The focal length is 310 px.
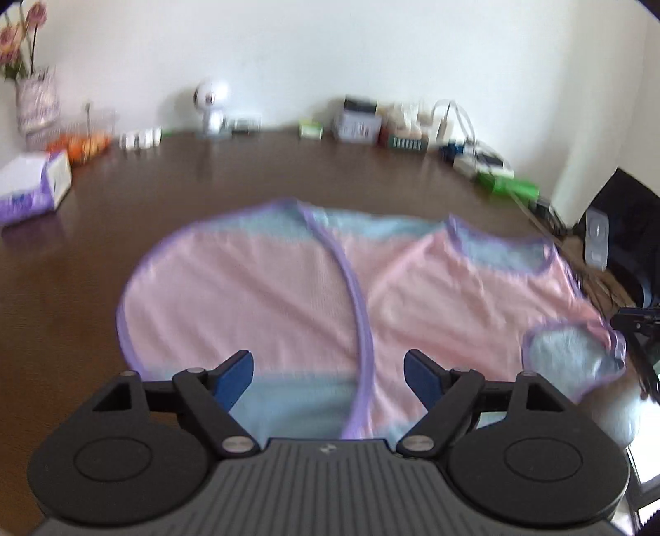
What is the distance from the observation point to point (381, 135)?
65.6 centimetres

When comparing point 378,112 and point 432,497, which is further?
point 378,112

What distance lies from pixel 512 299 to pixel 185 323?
1.072ft

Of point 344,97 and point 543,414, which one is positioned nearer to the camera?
point 543,414

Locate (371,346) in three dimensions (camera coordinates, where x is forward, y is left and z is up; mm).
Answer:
(237, -32, -55)

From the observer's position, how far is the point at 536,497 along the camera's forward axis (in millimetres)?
36

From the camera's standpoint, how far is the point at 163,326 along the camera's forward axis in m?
0.220

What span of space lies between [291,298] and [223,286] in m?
0.062

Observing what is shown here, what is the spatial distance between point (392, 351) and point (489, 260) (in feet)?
0.667

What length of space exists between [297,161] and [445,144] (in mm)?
412

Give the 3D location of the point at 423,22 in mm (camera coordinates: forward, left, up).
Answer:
(531, -223, 618)

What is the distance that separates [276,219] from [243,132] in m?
0.399

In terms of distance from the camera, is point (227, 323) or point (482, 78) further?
point (482, 78)

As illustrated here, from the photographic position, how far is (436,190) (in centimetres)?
50.1

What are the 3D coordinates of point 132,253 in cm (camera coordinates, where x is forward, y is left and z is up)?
(28.5, 21.6, 2.6)

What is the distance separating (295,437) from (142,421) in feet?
0.452

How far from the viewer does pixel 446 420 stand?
68 millimetres

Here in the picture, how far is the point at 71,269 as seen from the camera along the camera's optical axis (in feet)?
0.822

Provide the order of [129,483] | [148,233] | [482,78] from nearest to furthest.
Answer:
[129,483]
[148,233]
[482,78]

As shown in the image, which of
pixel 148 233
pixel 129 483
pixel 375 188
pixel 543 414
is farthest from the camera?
pixel 375 188

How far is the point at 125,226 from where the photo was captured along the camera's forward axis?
0.318 meters

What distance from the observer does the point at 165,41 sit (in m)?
0.476

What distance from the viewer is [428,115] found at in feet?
2.219
